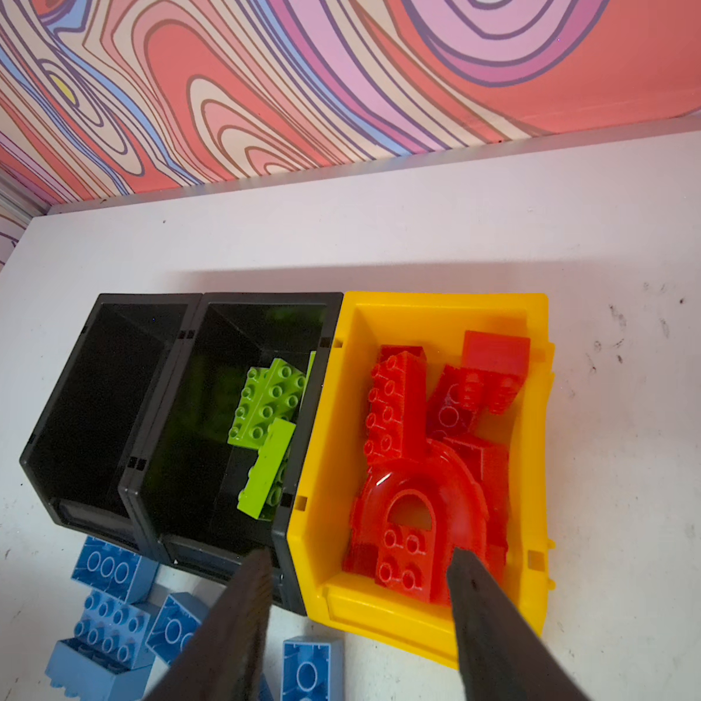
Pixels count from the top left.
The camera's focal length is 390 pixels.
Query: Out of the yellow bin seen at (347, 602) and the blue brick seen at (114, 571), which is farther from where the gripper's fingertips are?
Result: The blue brick
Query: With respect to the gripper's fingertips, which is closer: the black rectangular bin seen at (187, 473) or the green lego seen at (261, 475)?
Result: The green lego
